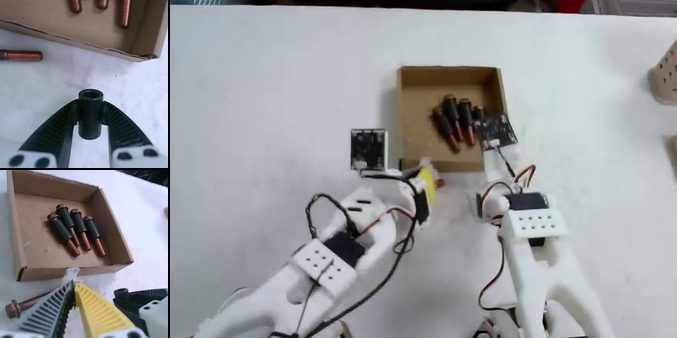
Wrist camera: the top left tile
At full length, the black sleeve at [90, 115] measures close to 4 cm.
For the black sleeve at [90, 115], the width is 2 cm.
